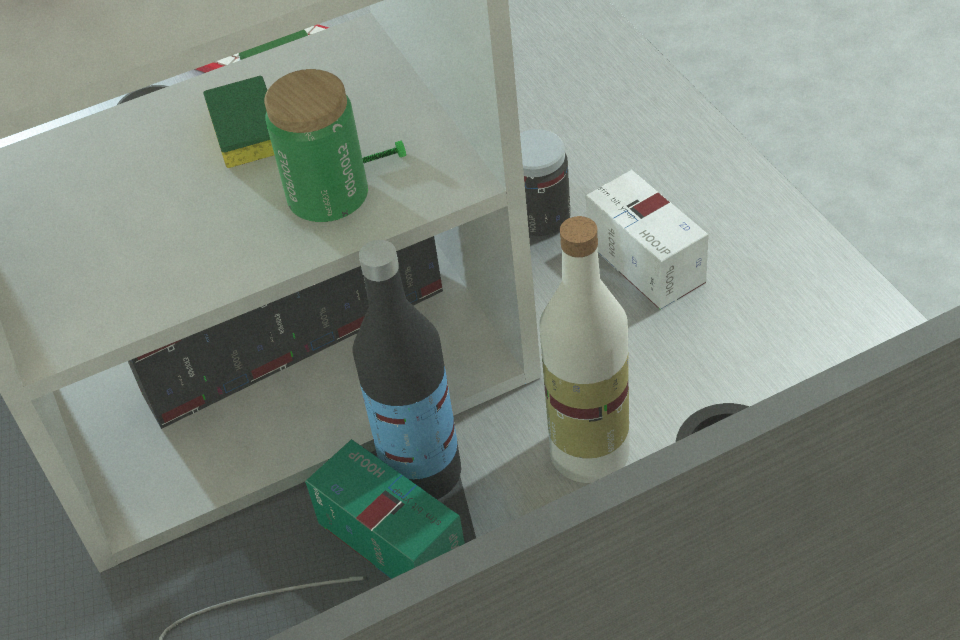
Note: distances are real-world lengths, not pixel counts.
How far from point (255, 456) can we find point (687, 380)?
43.0cm

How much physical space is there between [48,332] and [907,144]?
7.096ft

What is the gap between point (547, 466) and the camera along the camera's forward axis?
1.351 m

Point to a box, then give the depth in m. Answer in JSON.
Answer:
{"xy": [381, 512], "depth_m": 1.245}

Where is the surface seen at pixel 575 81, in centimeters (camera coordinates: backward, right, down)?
(-172.0, 11.6, -29.0)

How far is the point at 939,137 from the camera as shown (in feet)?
9.527

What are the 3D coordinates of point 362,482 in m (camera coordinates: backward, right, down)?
(-1.268, -0.105, 0.145)

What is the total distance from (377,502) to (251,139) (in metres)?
0.340

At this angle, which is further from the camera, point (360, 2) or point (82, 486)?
point (82, 486)

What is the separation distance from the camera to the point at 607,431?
1.279 m

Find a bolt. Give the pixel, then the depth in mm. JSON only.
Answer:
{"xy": [387, 153], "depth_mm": 1250}

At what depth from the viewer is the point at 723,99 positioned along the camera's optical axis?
3.039 metres

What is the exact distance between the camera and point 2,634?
50.39 inches

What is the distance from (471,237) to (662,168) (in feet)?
1.053

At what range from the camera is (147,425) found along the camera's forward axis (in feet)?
4.599

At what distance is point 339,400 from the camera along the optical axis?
1401mm

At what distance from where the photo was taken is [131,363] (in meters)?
1.344

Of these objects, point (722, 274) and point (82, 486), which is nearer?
point (82, 486)

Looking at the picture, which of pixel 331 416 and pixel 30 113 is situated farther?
pixel 331 416
